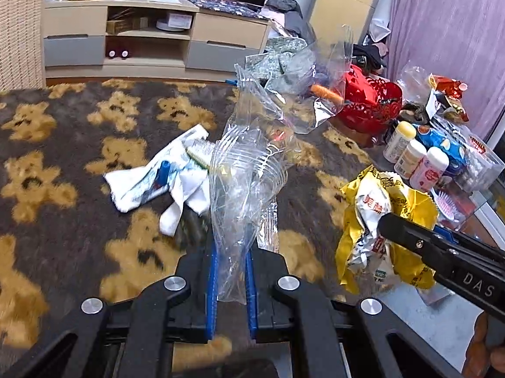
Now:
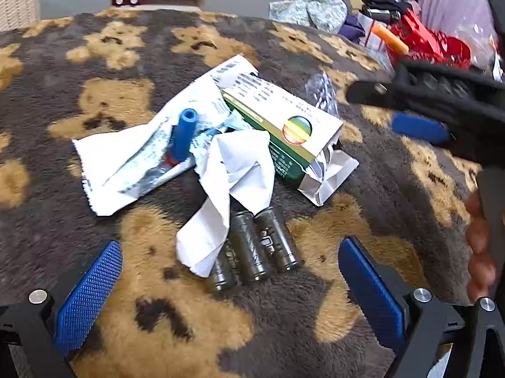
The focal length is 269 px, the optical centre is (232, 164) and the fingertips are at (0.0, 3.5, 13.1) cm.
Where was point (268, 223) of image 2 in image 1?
[206, 218]
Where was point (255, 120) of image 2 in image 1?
[202, 164]
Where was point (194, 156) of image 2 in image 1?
[169, 184]
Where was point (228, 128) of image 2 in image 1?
[188, 168]
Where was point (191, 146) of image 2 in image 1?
[168, 179]
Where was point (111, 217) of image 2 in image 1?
[126, 213]
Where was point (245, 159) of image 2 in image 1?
[193, 185]
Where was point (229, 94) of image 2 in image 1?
[189, 150]
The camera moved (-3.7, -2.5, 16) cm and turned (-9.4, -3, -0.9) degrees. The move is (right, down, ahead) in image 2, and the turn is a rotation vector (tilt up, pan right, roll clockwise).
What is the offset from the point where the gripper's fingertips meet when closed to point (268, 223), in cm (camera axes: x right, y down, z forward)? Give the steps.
Match in image 1: (206, 218)
Lens distortion: small
Corrected for the turn = (206, 218) rotated by (9.4, 3, 0.9) degrees = (220, 173)
Disparity in y = 173 − 223 = -50 px
Pixels from centre = 173 − 164 = 9 px
Depth = (focal length × move down − pixels from centre × move ahead) ÷ disparity = (269 × (-2.5) − 9 × 16) ÷ (-50) = (-672.5 − 144) ÷ (-50) = -816.5 ÷ (-50) = 16.3 cm
Right of the camera ≈ 2.3 cm
Down from the camera ≈ 3.7 cm
Offset = (right, down, depth) − fingertips = (2.3, 3.7, 16.3) − (0.0, 3.5, 13.1) = (2.3, 0.2, 3.2) cm
Is that point where the fingertips would close? no
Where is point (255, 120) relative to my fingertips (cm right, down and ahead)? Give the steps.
Match in image 1: (202, 164)
Lens distortion: small
Corrected for the turn = (202, 164) rotated by (9.4, 3, 0.9) degrees = (216, 119)
Disparity in x = 216 − 255 = -39 px
Pixels from centre = 216 − 232 = -16 px
Depth = (focal length × move right − pixels from centre × move ahead) ÷ disparity = (269 × (-3.7) − (-16) × 16) ÷ (-39) = (-995.3 − (-256)) ÷ (-39) = -739.3 ÷ (-39) = 19.0 cm
Right of the camera = (x − centre x) × depth ÷ focal length = (255 − 232) × 19.0 ÷ 269 = 1.6 cm
Down from the camera = (y − centre y) × depth ÷ focal length = (120 − 164) × 19.0 ÷ 269 = -3.1 cm
Offset = (right, down, depth) − fingertips = (1.6, -3.1, 19.0) − (0.0, 3.5, 13.1) = (1.6, -6.6, 5.9) cm
Is that point where the fingertips would close? no
